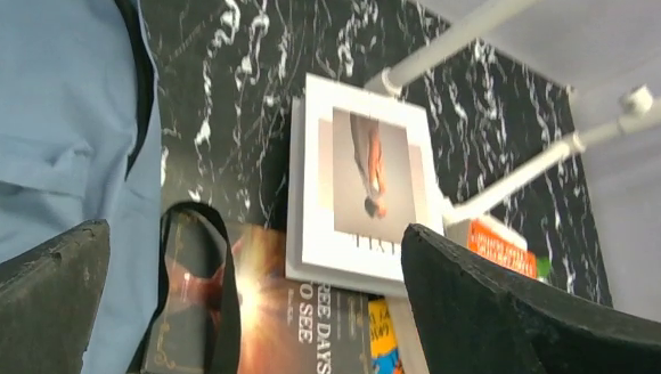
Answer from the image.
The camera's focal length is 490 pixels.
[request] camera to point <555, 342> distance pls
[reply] 0.078 m
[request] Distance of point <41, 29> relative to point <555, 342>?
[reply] 0.398 m
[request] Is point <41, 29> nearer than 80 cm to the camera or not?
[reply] Yes
